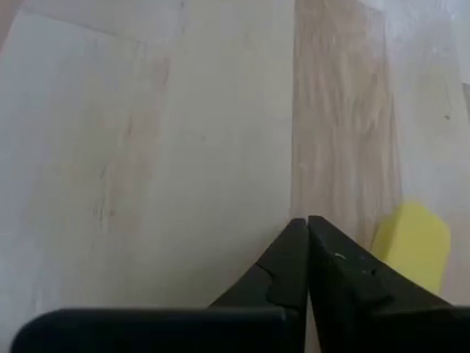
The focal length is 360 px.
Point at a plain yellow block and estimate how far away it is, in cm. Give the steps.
Position in the image: (414, 239)
Endpoints: (383, 220), (446, 262)
Apparent size = √((446 − 383)² + (262 − 220)²) = 76 px
Real size ≈ 2.9 cm
Depth = focal length × real size ÷ apparent size = 360 × 2.9 ÷ 76 = 13.7 cm
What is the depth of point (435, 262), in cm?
13.2
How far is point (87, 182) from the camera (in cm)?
10.4
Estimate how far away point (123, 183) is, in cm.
10.7
